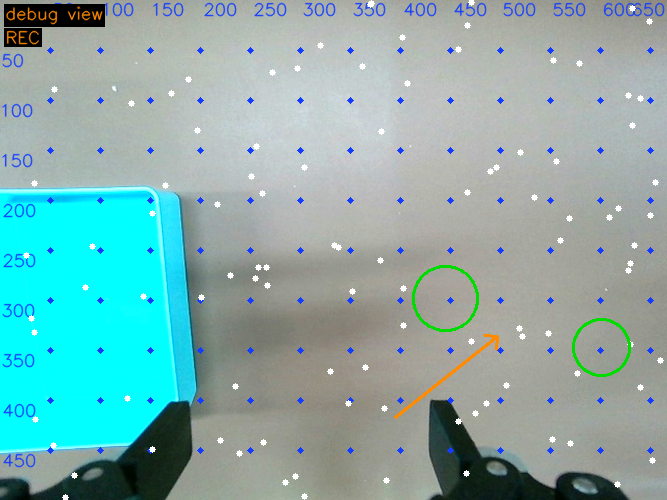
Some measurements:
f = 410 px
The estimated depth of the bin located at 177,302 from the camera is 20.2 in.
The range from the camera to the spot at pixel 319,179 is 21.6 in.
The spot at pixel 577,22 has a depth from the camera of 20.7 in.
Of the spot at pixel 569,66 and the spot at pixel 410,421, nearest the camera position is the spot at pixel 569,66.
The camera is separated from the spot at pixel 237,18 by 19.7 in.
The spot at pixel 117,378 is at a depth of 23.1 in.
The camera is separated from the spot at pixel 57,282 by 21.8 in.
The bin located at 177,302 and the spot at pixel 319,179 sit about 9.6 in from each other.
